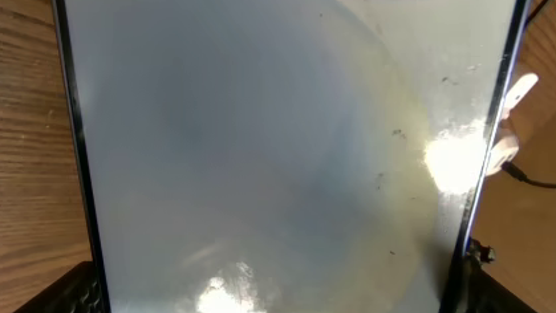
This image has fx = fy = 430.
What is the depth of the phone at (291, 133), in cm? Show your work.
Actual size ≈ 7.5 cm
Opposite edges: (74, 133), (491, 133)
Apparent size = 491 − 74 = 417 px
Distance from the camera = focal length × actual size / apparent size = 430 × 7.5 / 417 = 7.7 cm
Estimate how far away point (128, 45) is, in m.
0.07
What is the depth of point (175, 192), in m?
0.08
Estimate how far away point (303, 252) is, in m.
0.09
